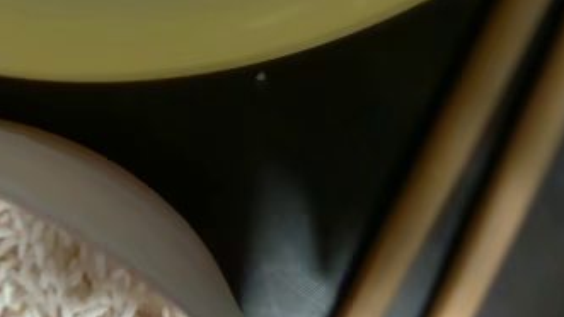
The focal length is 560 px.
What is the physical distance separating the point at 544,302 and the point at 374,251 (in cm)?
3.8

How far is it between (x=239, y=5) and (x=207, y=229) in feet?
0.139

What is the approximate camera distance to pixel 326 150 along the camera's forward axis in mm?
101

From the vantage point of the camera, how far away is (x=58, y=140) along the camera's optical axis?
92 mm

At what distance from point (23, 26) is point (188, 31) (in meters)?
0.024

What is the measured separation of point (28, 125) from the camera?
9.5 centimetres

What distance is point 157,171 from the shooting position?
9.9cm

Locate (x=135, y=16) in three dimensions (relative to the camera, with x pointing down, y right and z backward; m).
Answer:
(-0.021, -0.022, -0.083)

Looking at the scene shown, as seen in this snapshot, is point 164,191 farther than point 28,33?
Yes

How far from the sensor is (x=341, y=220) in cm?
10.5

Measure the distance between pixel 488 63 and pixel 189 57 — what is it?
0.166 ft

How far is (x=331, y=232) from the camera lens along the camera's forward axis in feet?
0.347

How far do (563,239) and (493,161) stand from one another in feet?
0.076

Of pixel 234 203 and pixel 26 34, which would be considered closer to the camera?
pixel 26 34

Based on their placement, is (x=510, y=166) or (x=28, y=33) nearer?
(x=28, y=33)

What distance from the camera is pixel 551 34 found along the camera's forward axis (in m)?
0.096

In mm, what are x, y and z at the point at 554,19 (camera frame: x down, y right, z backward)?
(-23, 45, -96)

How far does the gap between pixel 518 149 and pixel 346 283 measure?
0.040 metres

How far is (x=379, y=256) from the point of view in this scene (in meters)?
0.107

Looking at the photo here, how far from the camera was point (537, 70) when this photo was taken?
98 mm

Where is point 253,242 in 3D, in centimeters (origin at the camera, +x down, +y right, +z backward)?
(1.6, -0.6, -10.6)
